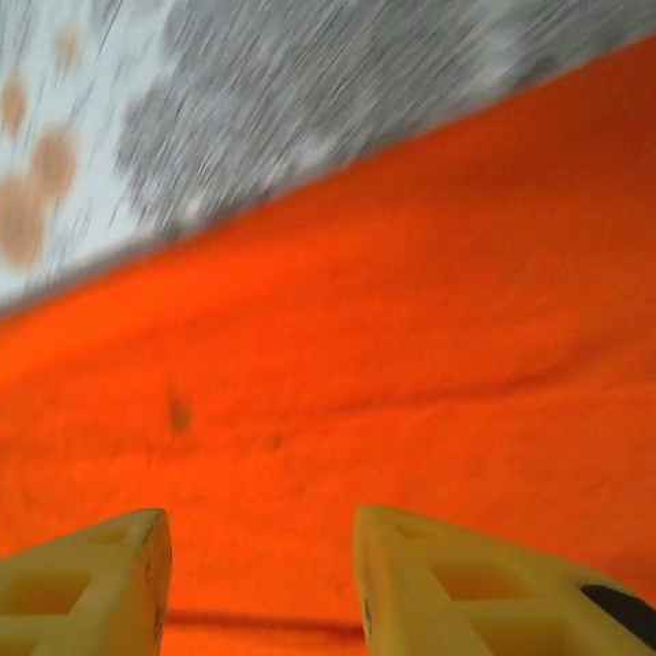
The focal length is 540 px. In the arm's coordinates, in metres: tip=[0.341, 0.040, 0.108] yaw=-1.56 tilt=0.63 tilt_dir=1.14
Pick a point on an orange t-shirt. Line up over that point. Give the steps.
Orange t-shirt: pixel (388, 356)
Where the gripper would land: (420, 390)
Offset right in the image ~ -0.010 m
Offset up in the image ~ 0.010 m
Image right, in the arm's axes = (cos(yaw), sin(yaw)) = (cos(-1.56), sin(-1.56)) = (0.011, -1.000)
Image up, in the arm's axes = (-sin(yaw), cos(yaw)) = (1.000, 0.011)
Move = offset right * image right + offset up * image up = -0.010 * (0.011, -1.000) + 0.010 * (1.000, 0.011) = (0.010, 0.010) m
Goal = tip + move = (0.341, 0.040) + (0.010, 0.010) = (0.351, 0.050) m
Distance to move = sqrt(0.010**2 + 0.010**2) = 0.014 m
Lined up to begin with (within 0.02 m)? 0.014 < 0.02, so yes
